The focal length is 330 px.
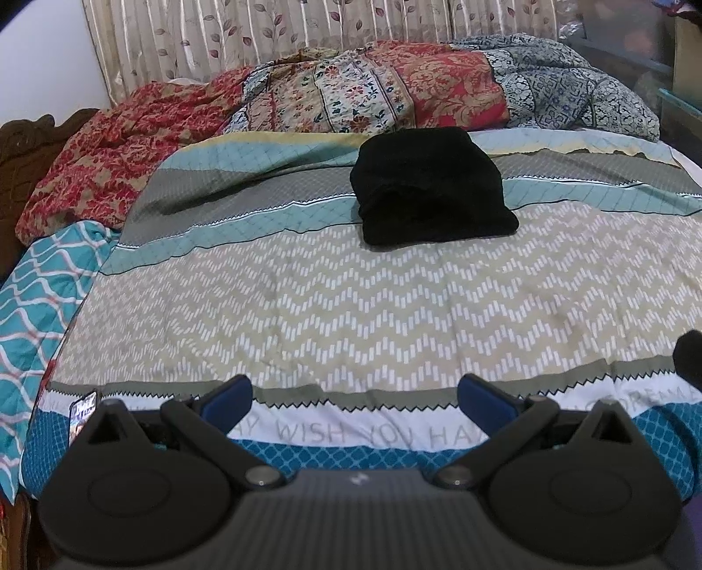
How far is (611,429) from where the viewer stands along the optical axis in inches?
2.78

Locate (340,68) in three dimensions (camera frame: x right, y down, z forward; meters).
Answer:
(-0.053, -0.624, 0.714)

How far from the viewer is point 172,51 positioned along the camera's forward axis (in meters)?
0.879

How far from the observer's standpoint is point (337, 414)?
0.272 metres

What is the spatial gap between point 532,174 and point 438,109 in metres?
0.260

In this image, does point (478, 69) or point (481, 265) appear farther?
point (478, 69)

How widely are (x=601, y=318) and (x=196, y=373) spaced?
431 mm

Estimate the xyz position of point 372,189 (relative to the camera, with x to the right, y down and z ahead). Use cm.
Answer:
(1.6, -13.8, 38.8)

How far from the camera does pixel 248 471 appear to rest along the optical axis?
0.060 metres

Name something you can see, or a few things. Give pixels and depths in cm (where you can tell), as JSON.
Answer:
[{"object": "wooden headboard", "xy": [26, 145]}, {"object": "phone", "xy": [81, 414]}, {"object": "bedspread", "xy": [351, 315], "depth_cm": 35.7}]

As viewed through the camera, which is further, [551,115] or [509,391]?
[551,115]

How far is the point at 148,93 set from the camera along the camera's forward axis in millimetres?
784

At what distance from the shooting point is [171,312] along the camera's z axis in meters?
0.407

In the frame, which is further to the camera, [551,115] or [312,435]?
[551,115]

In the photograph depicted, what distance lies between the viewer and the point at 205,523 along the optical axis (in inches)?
1.65

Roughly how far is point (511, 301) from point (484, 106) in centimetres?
51.1

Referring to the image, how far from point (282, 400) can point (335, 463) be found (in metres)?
0.084

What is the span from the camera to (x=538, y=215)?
0.395 metres
